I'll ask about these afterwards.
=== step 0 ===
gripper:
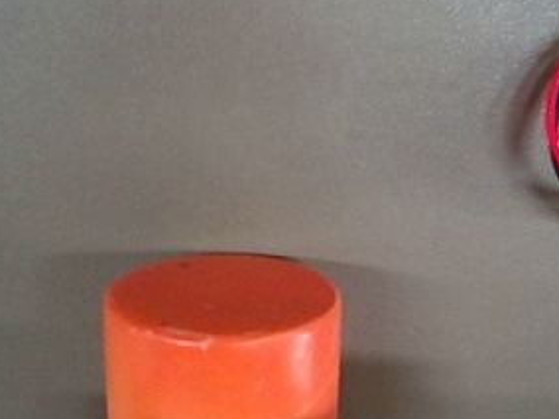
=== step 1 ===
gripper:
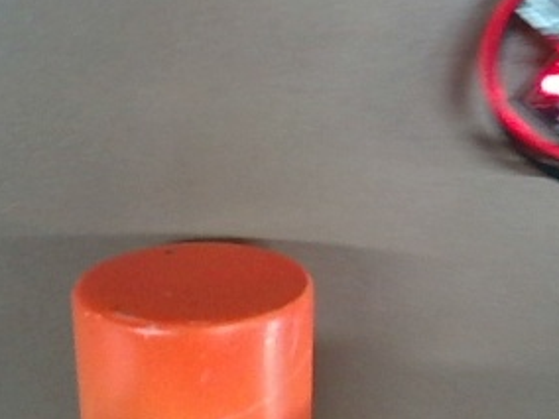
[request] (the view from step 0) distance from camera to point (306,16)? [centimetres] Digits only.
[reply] 16
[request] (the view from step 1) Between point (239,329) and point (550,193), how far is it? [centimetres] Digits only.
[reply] 8
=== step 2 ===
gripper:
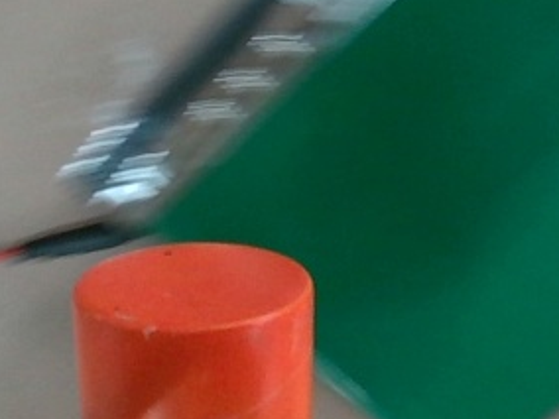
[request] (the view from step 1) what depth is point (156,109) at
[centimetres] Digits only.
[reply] 16
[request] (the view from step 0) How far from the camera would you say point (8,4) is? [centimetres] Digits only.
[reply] 15
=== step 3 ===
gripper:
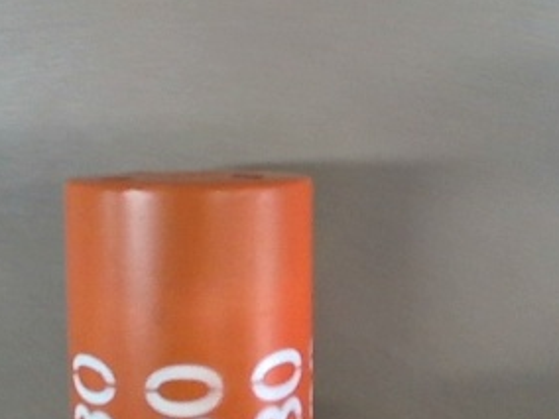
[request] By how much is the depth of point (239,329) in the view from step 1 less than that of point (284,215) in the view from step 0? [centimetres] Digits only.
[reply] 4
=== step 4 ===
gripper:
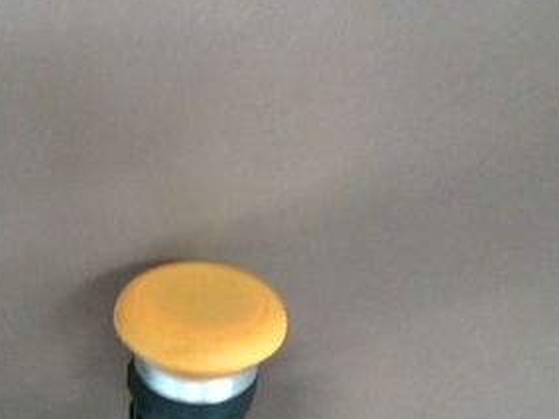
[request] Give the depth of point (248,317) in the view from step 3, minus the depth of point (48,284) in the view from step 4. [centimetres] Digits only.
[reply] -6
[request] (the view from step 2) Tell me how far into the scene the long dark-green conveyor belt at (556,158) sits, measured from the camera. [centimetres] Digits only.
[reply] 24
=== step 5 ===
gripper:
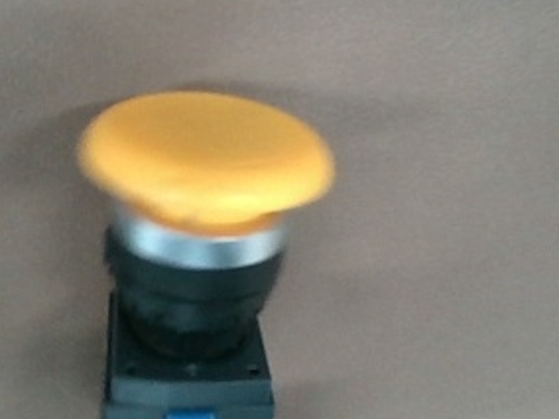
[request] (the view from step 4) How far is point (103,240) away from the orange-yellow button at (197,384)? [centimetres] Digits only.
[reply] 5
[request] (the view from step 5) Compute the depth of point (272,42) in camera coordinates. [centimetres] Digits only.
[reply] 14
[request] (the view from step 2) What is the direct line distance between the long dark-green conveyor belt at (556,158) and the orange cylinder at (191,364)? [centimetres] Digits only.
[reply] 15
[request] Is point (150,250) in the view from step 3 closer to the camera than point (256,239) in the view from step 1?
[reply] Yes
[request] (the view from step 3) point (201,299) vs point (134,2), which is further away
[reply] point (134,2)
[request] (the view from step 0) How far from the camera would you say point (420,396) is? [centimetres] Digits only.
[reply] 18
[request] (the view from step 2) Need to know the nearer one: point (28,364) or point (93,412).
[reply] point (93,412)
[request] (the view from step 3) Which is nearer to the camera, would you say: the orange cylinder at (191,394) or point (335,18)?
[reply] orange cylinder at (191,394)
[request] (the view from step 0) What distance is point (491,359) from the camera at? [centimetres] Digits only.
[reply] 18
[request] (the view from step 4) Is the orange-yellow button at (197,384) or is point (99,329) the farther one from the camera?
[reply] point (99,329)
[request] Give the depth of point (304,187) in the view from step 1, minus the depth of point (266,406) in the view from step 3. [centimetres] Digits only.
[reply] 4
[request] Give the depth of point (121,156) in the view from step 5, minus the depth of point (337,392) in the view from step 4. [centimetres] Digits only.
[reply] -11
